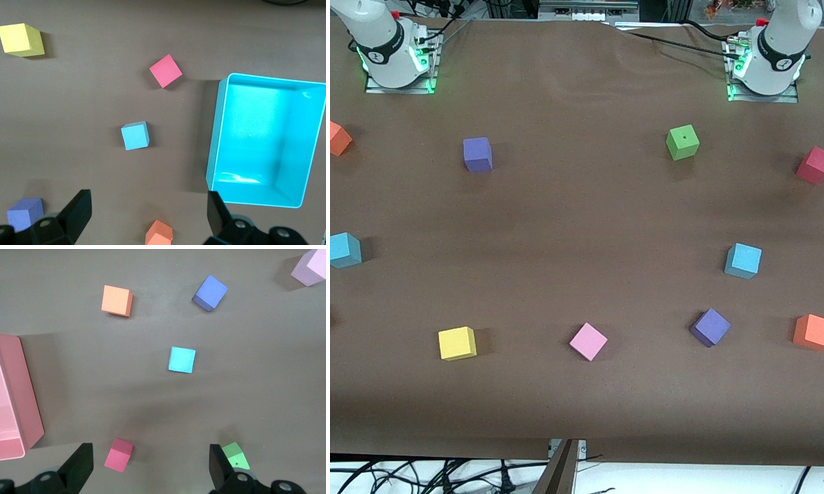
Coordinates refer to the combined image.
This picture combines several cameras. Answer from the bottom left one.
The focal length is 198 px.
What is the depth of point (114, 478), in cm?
63.3
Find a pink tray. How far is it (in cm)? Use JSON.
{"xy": [28, 402], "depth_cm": 54.1}
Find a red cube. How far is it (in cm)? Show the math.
Location: (119, 455)
Opposite edges: (110, 451), (129, 459)
Apparent size = √((129 - 110)² + (459 - 451)²) = 21 px
Physical size ≈ 5.9 cm
Distance from the camera = focal length · physical size / apparent size = 198 · 5.9 / 21 = 55.6 cm
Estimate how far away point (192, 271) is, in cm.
52.6
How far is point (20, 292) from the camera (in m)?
0.526
